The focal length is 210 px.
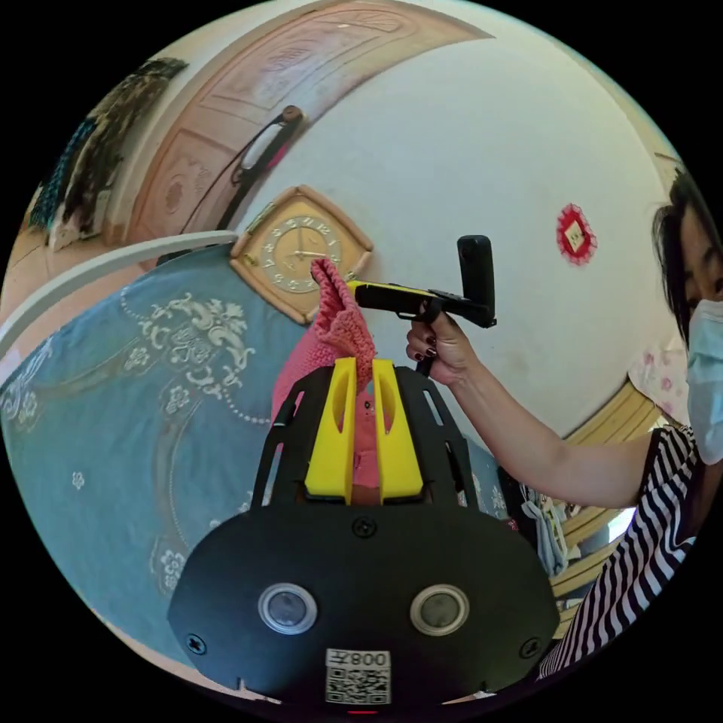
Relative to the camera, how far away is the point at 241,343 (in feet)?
1.47

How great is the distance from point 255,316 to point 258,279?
6.30 inches

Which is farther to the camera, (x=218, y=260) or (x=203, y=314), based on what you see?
(x=218, y=260)

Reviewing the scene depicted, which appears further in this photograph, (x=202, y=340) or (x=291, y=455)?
(x=202, y=340)

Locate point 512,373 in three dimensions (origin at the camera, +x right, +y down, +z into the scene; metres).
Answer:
(0.769, 0.027, 0.942)

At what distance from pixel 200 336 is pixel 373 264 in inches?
23.01

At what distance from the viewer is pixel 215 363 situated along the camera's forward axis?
14.53 inches

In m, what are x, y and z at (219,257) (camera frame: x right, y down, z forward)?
(-0.455, -0.343, 0.510)

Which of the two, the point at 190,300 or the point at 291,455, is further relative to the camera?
the point at 190,300

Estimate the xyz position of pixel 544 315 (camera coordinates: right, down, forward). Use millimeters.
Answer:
(839, -246, 751)

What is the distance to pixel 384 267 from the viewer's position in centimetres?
69.8

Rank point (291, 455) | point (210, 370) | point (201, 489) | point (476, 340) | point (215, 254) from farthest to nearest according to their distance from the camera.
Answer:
point (476, 340) → point (215, 254) → point (210, 370) → point (201, 489) → point (291, 455)

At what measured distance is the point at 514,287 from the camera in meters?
0.70

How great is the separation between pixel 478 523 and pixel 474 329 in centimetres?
90.6

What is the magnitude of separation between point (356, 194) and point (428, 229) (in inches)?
10.58

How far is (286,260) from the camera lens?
0.60 m

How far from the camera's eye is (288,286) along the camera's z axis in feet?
2.06

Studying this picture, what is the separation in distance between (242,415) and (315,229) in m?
0.59

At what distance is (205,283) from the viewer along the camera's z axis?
43.9 cm

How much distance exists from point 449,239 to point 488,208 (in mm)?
200

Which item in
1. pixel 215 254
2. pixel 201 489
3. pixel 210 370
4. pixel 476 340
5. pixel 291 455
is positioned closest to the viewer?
pixel 291 455

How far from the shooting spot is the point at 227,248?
1.730 feet

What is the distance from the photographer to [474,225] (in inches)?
23.03
